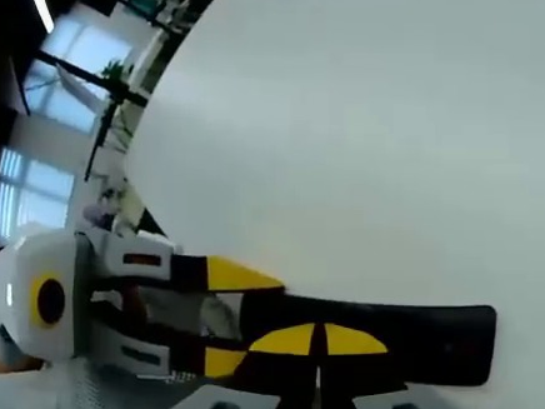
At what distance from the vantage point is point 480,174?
0.099 metres

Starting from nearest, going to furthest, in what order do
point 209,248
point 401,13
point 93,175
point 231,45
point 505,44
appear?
point 505,44
point 401,13
point 209,248
point 231,45
point 93,175

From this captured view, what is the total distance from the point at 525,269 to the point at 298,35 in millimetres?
287

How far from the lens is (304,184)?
18.0 centimetres

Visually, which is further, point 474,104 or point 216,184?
point 216,184

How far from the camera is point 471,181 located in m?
0.102

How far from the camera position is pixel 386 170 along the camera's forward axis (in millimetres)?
138

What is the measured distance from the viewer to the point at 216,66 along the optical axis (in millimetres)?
376

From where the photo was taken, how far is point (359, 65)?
17.3cm

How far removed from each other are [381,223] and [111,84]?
1.060 metres

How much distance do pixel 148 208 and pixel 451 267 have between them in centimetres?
43.0

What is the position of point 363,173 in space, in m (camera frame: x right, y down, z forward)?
(0.053, -0.019, 0.150)

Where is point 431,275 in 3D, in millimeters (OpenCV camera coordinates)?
(75, 35, 107)

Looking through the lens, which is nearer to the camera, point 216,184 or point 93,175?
point 216,184

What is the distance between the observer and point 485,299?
0.085 m

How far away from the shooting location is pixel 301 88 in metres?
0.211

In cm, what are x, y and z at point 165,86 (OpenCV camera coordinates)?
(-29.4, -30.3, 61.3)

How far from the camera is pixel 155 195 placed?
398 mm

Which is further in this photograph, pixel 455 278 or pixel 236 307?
pixel 236 307

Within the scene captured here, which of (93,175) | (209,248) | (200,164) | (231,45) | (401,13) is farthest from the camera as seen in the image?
(93,175)

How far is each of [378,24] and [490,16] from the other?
95mm

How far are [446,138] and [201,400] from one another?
155mm

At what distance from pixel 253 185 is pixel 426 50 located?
17.0 cm
